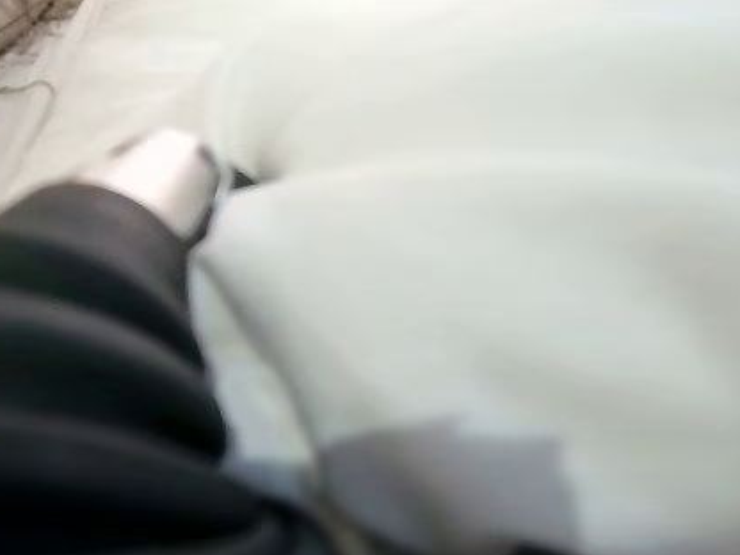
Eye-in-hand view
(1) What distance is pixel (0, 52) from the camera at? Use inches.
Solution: 30.7 inches
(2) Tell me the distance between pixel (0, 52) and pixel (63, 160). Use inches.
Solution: 17.2 inches
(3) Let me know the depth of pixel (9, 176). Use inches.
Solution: 20.4 inches
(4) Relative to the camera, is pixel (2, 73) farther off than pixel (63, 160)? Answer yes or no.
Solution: Yes
